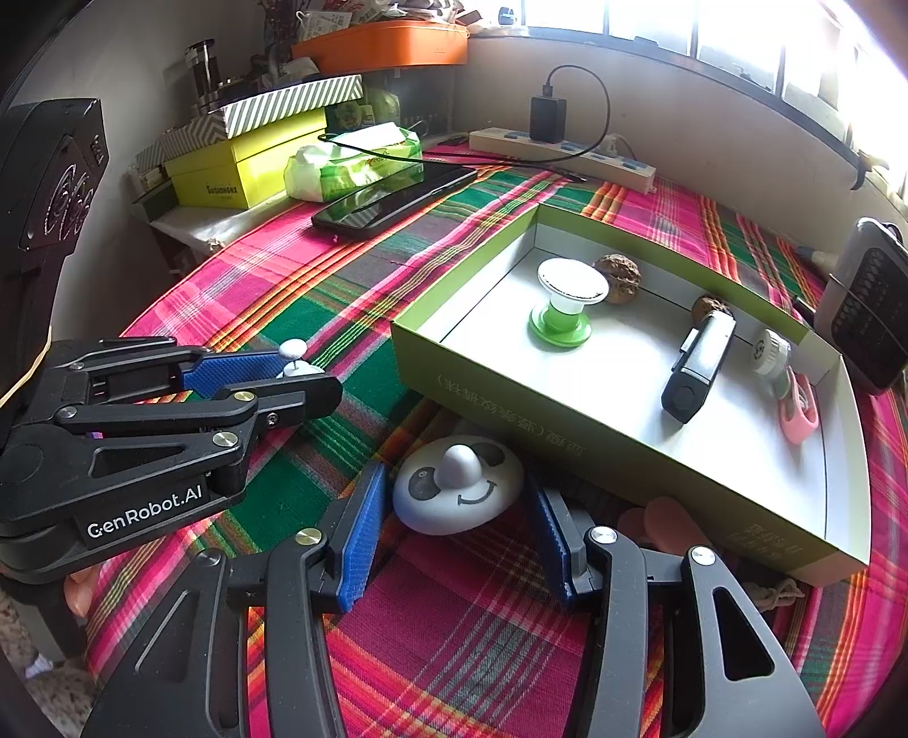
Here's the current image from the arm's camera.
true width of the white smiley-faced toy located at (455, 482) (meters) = 0.04
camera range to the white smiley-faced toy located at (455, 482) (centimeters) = 10
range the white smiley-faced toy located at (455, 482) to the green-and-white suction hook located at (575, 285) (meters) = 0.10
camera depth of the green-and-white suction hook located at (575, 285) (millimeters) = 145
